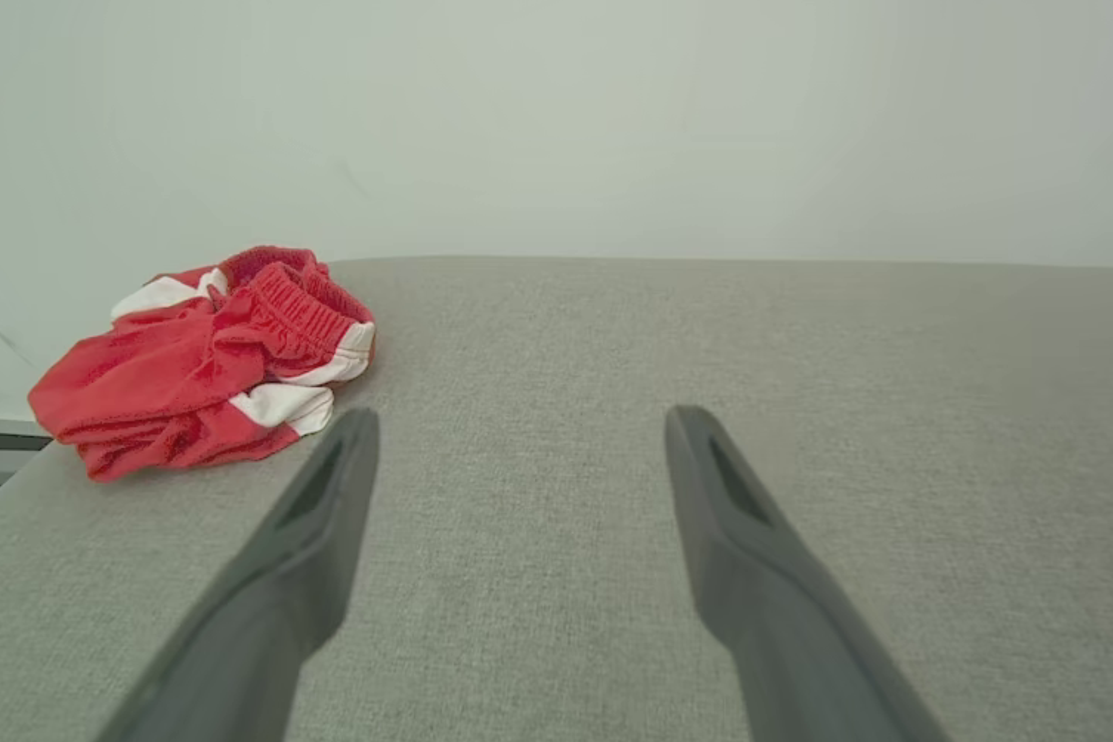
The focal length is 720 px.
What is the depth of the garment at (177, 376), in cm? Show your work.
Real size ≈ 15.2 cm
Edge pixels: (37, 418), (371, 319)
Size in pixels = √((371 - 37)² + (418 - 319)²) = 348 px
Distance from the camera = focal length × real size / size in pixels = 720 × 15.2 / 348 = 31.4 cm
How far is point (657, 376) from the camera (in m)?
0.337
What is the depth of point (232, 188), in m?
0.679
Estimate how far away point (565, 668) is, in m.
0.219
